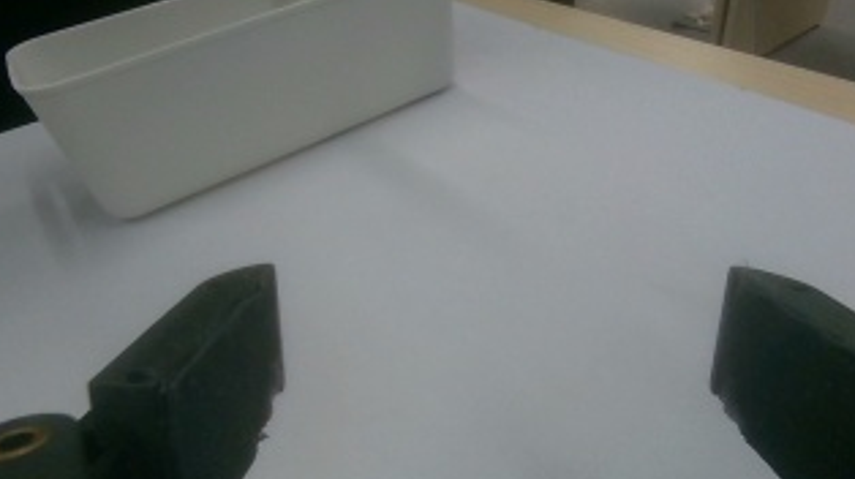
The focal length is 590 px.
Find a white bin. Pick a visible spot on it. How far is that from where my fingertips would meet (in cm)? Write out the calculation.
Where the fingertips would meet: at (492, 292), depth ≈ 11.2 cm
White bin: at (183, 88), depth ≈ 33.8 cm
Ahead = object depth − fingertip depth = 33.8 − 11.2 = 22.6 cm
Right of the fingertips ≈ -15.9 cm
Down from the fingertips ≈ -10.4 cm
Straight-line distance = √(ahead² + right² + down²) = √(22.6² + (-15.9)² + (-10.4)²) = 29.5 cm
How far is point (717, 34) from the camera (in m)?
1.743
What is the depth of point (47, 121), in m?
0.316
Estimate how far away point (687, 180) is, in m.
0.333
